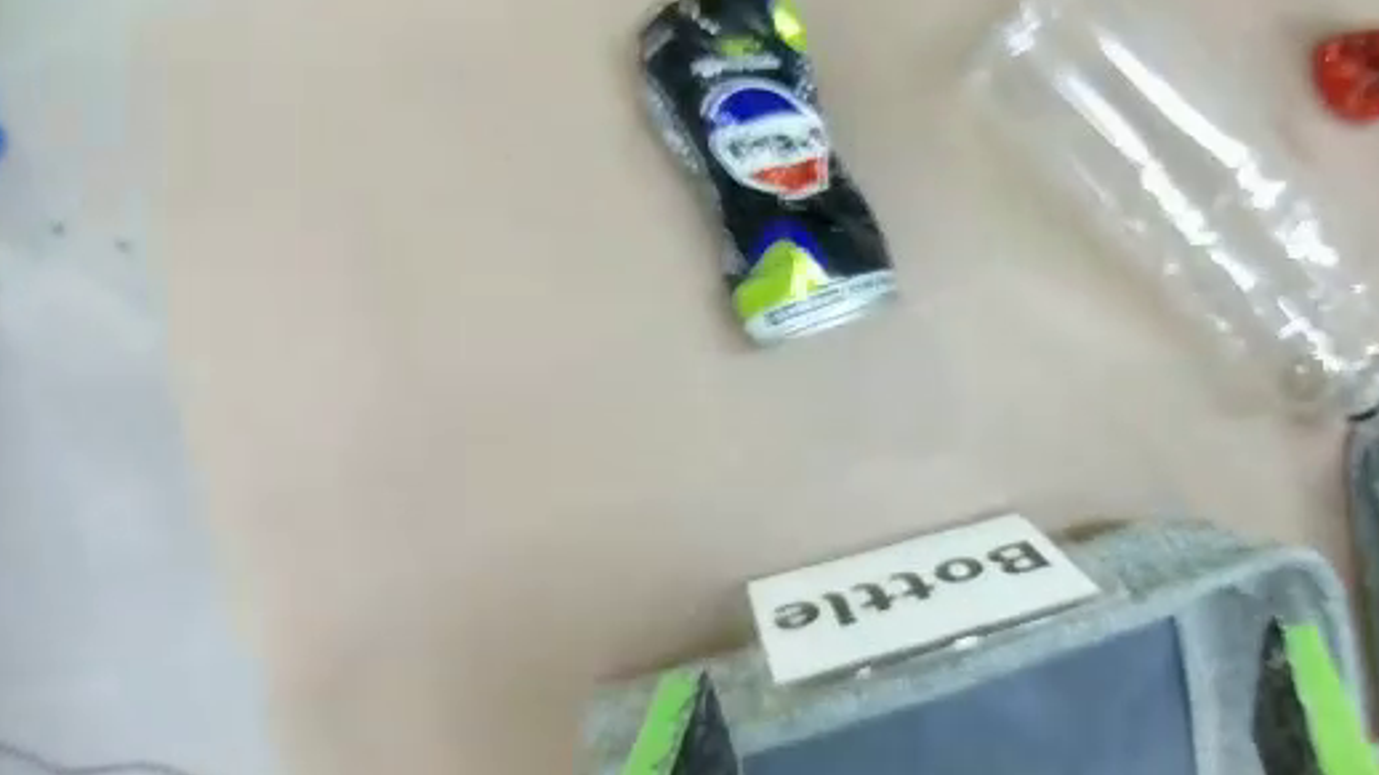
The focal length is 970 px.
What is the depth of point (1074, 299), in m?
0.387
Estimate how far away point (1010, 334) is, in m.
0.382
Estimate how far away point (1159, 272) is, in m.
0.390
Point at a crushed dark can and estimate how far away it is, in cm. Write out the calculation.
Location: (728, 70)
Endpoints: (698, 180), (827, 130)
Size in pixels = sqrt((827 - 698)^2 + (180 - 130)^2) = 138 px
Actual size ≈ 4.9 cm
Distance = focal length * actual size / size in pixels = 970 * 4.9 / 138 = 34.4 cm
